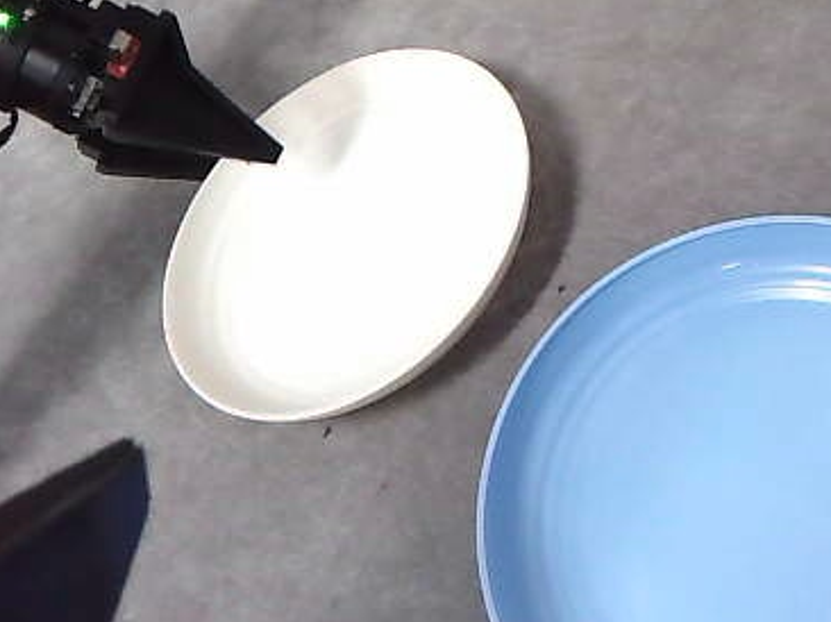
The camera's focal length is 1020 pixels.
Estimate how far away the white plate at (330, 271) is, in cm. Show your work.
Real size ≈ 19.5 cm
Edge pixels: (204, 396), (494, 79)
Size in the image = √((494 - 204)² + (396 - 79)²) = 430 px
Distance = focal length · real size / size in the image = 1020 · 19.5 / 430 = 46.3 cm
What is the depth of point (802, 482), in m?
0.344
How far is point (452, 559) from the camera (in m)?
0.392
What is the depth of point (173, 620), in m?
0.433
